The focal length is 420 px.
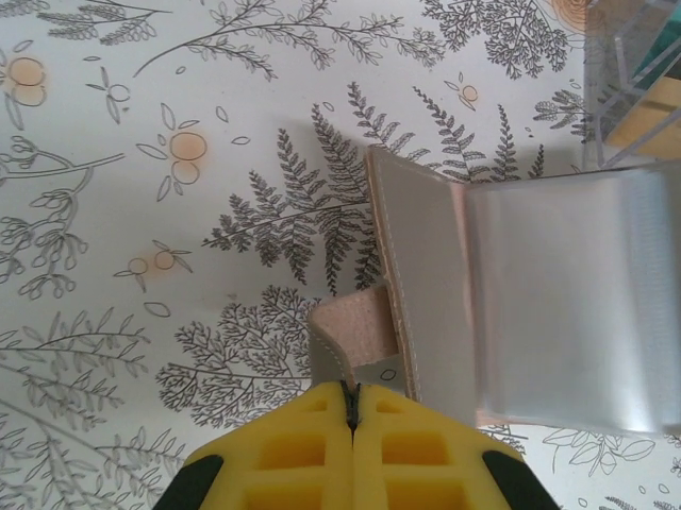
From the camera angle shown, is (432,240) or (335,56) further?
(335,56)

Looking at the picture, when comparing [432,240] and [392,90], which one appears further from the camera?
[392,90]

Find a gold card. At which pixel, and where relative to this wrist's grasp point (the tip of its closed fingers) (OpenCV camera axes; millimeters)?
(651, 116), offset (139, -98, 94)

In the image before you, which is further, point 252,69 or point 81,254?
point 252,69

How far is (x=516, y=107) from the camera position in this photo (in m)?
0.195

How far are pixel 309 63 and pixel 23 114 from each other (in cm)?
10.4

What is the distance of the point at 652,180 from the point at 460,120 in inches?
3.07

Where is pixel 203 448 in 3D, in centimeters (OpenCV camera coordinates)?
(-2.2, 3.1, 6.5)

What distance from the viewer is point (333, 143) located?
0.169m

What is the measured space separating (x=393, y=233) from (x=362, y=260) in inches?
1.79

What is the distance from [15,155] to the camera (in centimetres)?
13.9

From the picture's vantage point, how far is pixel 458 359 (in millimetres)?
146

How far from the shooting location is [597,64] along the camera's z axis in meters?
0.201

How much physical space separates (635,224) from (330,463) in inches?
5.90

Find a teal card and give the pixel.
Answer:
(659,48)

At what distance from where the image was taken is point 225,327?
0.498 ft

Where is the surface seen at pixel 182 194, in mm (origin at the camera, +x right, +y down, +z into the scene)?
(-59, -22, 152)

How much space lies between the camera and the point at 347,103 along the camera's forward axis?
17.2cm

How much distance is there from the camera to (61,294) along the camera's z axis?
0.139 m
